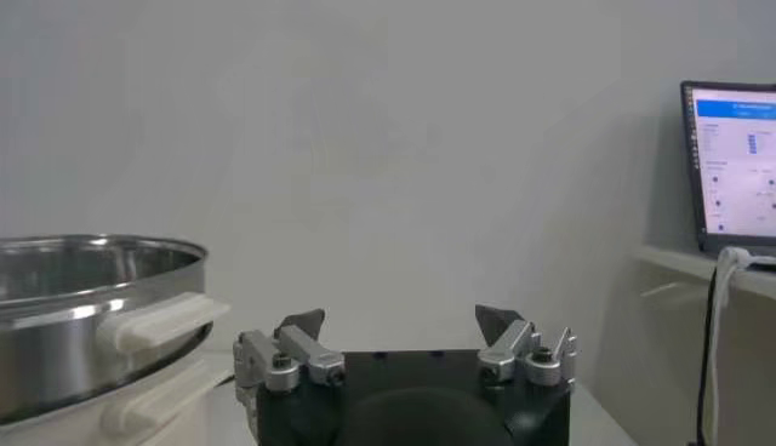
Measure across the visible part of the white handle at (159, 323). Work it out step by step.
Real span ≈ 8.8 cm
Opposite edges: (103, 342), (220, 303)
Span in the image = √((220 − 103)² + (342 − 303)²) = 123 px
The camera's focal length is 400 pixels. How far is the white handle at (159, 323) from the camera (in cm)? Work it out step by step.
Depth = focal length × real span ÷ span in the image = 400 × 8.8 ÷ 123 = 28.6 cm
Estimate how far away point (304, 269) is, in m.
0.63
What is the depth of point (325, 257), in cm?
62.5
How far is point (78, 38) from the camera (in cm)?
60.5
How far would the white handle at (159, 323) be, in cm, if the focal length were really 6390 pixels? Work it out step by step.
Depth = focal length × real span ÷ span in the image = 6390 × 8.8 ÷ 123 = 457.2 cm
